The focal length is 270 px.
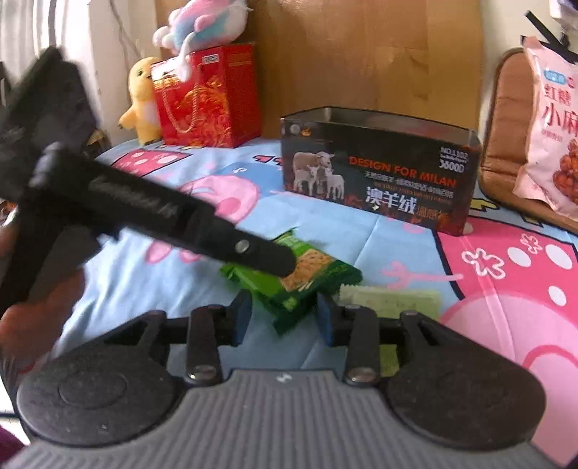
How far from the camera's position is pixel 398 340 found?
3.22 inches

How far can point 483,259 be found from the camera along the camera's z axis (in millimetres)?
175

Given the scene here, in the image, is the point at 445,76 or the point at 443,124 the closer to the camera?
the point at 443,124

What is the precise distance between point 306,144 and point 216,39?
0.969 feet

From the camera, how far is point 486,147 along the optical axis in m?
0.317

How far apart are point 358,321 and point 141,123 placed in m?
0.621

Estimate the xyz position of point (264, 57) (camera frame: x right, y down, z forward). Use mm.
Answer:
(-36, -332, 429)

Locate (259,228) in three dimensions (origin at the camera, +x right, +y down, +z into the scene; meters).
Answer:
(-0.021, -0.005, 0.235)

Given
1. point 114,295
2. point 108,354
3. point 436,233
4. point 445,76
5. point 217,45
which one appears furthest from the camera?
point 217,45

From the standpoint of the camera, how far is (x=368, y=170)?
22.5 centimetres

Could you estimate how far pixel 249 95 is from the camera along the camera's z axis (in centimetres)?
44.6

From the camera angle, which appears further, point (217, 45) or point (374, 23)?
point (217, 45)

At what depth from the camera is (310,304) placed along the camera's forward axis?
0.462ft

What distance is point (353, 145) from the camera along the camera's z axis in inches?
8.70

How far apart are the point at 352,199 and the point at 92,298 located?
9.85 inches

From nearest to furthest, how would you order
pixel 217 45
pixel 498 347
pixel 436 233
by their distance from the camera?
pixel 498 347 < pixel 436 233 < pixel 217 45

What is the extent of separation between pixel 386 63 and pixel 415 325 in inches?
16.01

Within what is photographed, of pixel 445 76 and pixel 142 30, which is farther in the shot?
pixel 142 30

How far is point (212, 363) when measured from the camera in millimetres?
61

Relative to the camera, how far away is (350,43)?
340mm

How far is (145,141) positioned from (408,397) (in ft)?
2.153

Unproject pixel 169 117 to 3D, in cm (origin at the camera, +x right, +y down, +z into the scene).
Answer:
(-23.1, -23.7, 47.4)

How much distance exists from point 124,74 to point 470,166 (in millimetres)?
852
